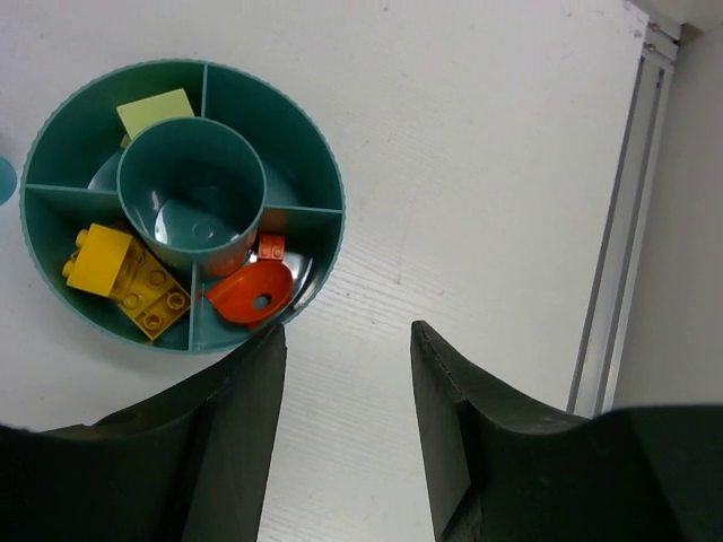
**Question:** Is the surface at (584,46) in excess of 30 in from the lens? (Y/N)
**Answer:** N

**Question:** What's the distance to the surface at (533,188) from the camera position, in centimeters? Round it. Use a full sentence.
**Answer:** The surface at (533,188) lies at roughly 40 cm from the camera.

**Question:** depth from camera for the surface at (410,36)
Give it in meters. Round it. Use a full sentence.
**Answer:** From where the picture was taken, the surface at (410,36) is about 0.38 m away.

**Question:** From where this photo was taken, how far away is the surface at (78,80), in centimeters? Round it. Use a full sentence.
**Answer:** In this image, the depth of the surface at (78,80) is roughly 30 cm.

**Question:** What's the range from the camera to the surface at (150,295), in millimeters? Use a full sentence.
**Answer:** Measured from the camera, the surface at (150,295) is 246 mm away.

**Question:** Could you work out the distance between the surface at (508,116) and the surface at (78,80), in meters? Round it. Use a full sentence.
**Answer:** The vector from the surface at (508,116) to the surface at (78,80) has a length of 0.34 m.

